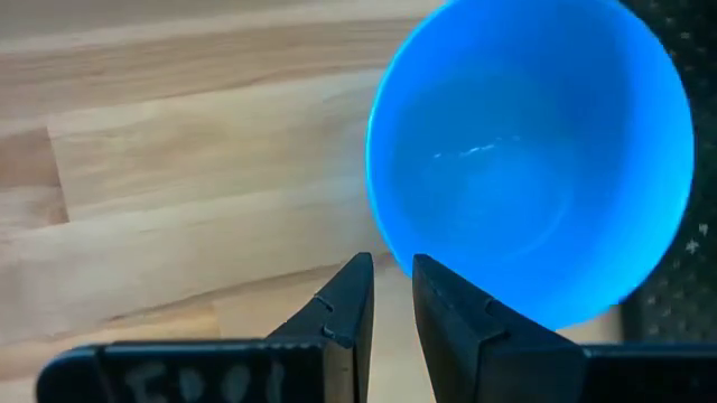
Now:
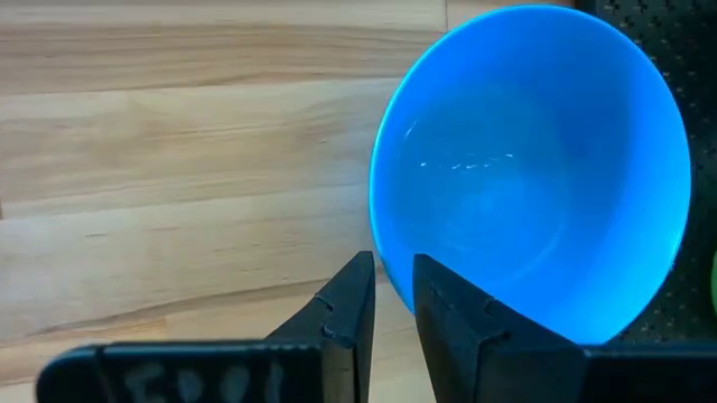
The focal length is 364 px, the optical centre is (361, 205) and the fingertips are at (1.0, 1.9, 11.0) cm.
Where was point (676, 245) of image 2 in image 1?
[678, 215]
